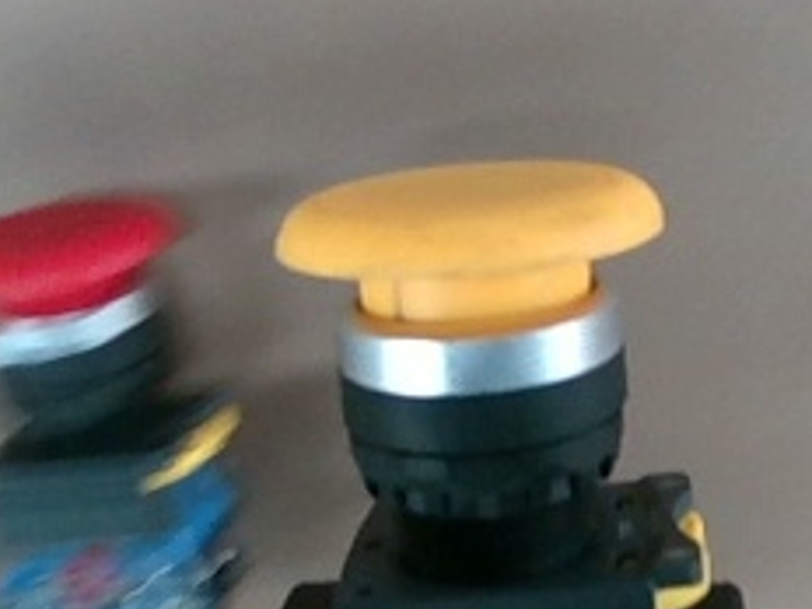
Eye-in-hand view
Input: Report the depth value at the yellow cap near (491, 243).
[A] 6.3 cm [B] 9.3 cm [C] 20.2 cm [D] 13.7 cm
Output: D
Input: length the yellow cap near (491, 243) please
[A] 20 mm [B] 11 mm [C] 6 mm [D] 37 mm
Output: D
